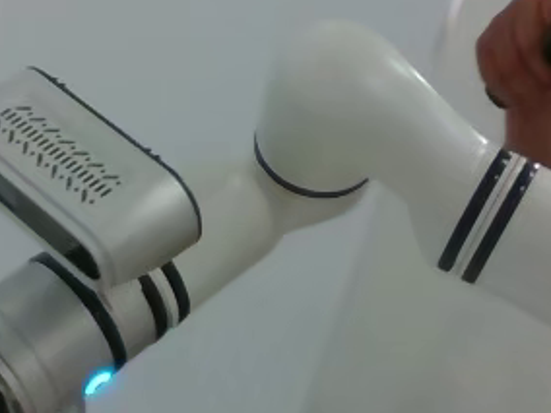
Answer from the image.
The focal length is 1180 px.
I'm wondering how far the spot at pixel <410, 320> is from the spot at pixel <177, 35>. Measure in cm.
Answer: Best guess: 104.6 centimeters.
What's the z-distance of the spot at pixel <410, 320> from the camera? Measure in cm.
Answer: That's 183.6 centimeters.
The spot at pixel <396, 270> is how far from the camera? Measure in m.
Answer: Looks like 1.833 meters.
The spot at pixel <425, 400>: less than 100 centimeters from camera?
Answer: no
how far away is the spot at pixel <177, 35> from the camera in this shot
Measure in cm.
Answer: Close to 87.4 centimeters.
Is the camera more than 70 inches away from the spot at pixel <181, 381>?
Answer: no
